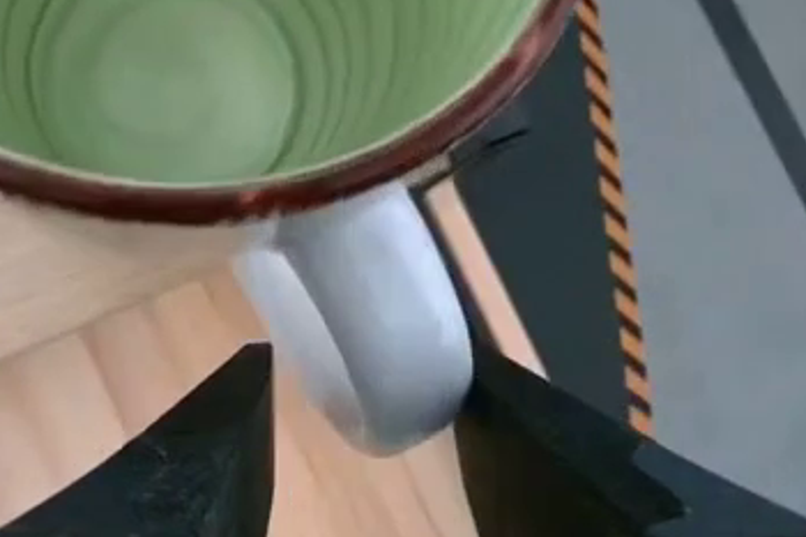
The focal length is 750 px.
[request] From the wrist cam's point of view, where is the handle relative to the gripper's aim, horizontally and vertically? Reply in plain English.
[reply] Move 0 centimetres to the left and 2 centimetres up to align with the handle.
